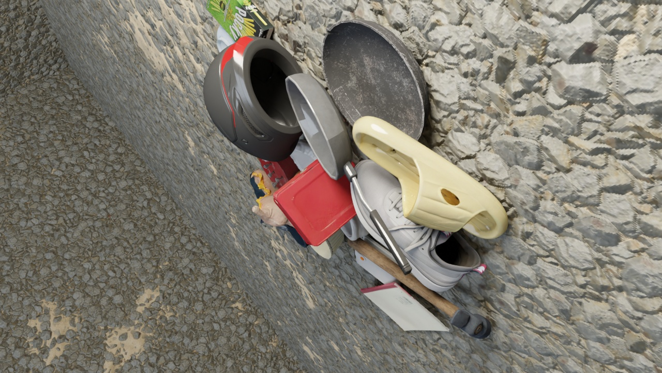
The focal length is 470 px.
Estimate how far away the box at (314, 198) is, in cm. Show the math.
Edges: (291, 223), (347, 179)
Real size across the view ≈ 13.3 cm
Apparent size = √((347 - 291)² + (223 - 179)²) = 71 px
Distance = focal length × real size / apparent size = 470 × 13.3 / 71 = 88.0 cm
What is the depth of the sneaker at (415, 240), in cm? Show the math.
Edges: (356, 164), (477, 271)
Real size across the view ≈ 26.0 cm
Apparent size = √((477 - 356)² + (271 - 164)²) = 162 px
Distance = focal length × real size / apparent size = 470 × 26.0 / 162 = 75.4 cm
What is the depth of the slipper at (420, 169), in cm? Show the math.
Edges: (352, 132), (505, 231)
Real size across the view ≈ 25.6 cm
Apparent size = √((505 - 352)² + (231 - 132)²) = 182 px
Distance = focal length × real size / apparent size = 470 × 25.6 / 182 = 66.1 cm
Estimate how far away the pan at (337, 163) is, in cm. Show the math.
Edges: (303, 74), (404, 273)
Real size across the view ≈ 33.7 cm
Apparent size = √((404 - 303)² + (273 - 74)²) = 223 px
Distance = focal length × real size / apparent size = 470 × 33.7 / 223 = 71.0 cm
